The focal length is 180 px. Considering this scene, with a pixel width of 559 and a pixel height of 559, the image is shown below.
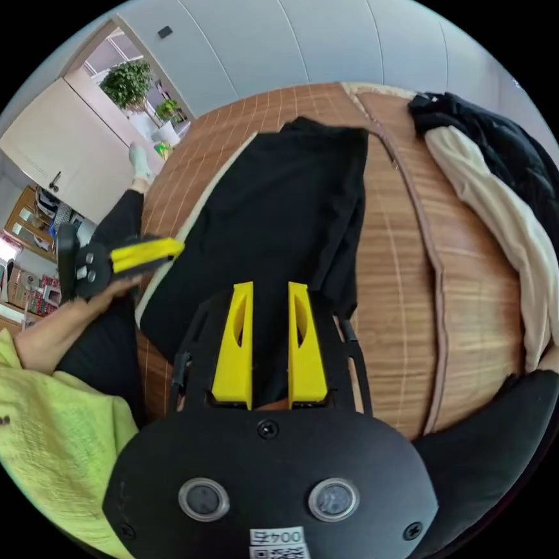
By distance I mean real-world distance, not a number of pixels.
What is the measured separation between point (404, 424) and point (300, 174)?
442mm

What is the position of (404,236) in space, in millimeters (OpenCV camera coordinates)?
(200, -73, 247)

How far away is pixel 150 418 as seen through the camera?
0.26 metres

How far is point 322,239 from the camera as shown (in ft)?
0.87

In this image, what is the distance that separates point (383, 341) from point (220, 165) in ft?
1.86

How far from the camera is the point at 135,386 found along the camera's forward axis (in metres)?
0.27

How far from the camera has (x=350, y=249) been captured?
0.25m

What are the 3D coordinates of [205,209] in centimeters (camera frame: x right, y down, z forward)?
(-15.3, -14.8, 34.2)

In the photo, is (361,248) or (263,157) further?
(263,157)

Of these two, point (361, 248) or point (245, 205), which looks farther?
point (245, 205)

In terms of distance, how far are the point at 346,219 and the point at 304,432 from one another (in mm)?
279

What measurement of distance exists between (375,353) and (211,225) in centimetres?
35.1

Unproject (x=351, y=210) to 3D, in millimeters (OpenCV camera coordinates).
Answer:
(113, -111, 263)

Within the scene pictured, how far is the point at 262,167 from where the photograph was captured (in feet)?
1.10

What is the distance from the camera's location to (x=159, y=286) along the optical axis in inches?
12.57

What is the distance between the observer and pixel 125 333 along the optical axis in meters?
0.31

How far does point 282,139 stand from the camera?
334mm

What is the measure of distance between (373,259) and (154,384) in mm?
470

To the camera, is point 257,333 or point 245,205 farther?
point 245,205

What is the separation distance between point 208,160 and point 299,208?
0.42 m

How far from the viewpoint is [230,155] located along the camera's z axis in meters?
0.46
